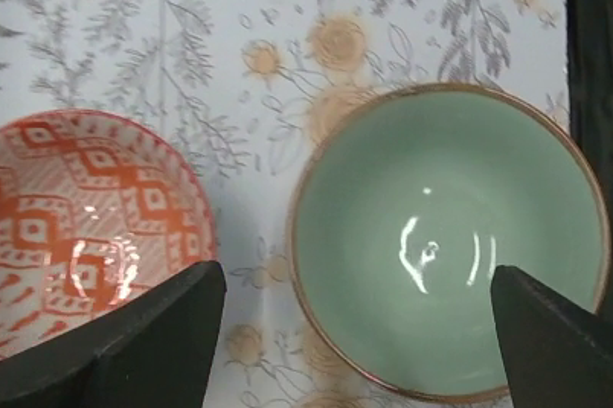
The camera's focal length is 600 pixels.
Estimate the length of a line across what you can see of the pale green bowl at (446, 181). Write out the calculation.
Actual size ≈ 11.9 cm
Opposite edges: (330, 343), (560, 129)
Size in the image = √((560 - 330)² + (343 - 129)²) = 314 px
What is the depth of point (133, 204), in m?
0.275
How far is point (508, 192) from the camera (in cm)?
25.4
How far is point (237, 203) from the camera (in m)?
0.288
